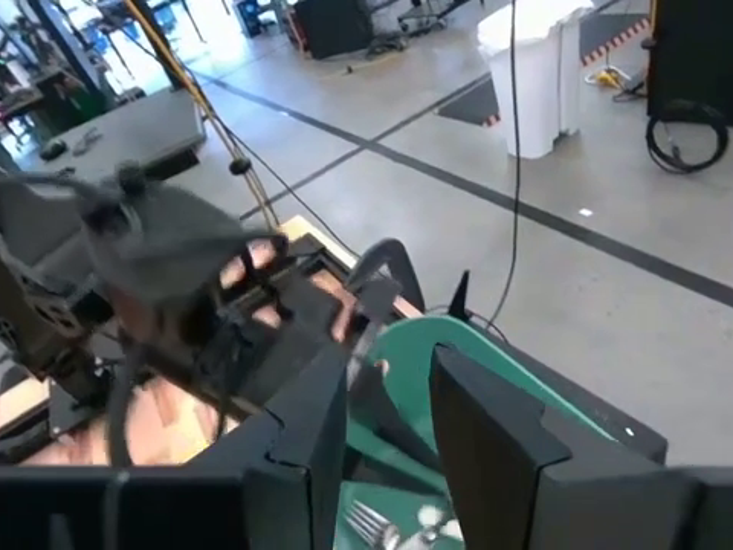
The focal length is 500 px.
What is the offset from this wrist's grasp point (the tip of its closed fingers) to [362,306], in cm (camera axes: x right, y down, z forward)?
(-0.8, -0.1, 18.5)

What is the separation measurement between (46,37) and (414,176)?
277.6 cm

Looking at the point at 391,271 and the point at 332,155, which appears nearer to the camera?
the point at 391,271

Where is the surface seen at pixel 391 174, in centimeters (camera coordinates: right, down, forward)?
(13.1, -53.4, 266.4)

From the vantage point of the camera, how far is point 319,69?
456.4cm

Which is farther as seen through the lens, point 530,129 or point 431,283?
point 530,129

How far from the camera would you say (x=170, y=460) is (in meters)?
0.56

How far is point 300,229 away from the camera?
85.3 centimetres

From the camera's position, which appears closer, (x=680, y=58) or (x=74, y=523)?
(x=74, y=523)

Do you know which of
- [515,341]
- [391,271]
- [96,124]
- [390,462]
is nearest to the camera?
[390,462]

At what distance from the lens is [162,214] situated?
0.755ft

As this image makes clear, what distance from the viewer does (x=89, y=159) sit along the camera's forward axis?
108.5 cm

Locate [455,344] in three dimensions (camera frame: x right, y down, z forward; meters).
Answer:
(0.076, 0.060, 0.430)

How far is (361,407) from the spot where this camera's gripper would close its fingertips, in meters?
0.18

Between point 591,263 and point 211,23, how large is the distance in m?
5.46

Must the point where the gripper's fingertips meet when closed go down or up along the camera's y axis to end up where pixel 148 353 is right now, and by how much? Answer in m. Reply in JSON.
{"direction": "down", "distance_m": 0.024}

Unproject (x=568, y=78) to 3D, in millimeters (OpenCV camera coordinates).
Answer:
(887, -862, 2210)

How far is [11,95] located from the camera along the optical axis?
10.567 ft

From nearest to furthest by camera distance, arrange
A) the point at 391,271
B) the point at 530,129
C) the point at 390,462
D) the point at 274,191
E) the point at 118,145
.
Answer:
the point at 390,462, the point at 391,271, the point at 118,145, the point at 530,129, the point at 274,191

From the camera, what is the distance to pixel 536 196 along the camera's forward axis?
2.13 meters

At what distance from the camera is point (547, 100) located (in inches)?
86.01

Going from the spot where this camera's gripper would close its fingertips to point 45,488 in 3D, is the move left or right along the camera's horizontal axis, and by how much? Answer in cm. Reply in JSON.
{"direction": "left", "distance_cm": 2.9}

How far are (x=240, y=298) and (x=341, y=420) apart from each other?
0.66 meters

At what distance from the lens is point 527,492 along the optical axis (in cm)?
6.4

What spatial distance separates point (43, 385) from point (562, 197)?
6.327ft

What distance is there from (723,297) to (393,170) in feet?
5.38

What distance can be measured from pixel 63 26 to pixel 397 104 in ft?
7.66
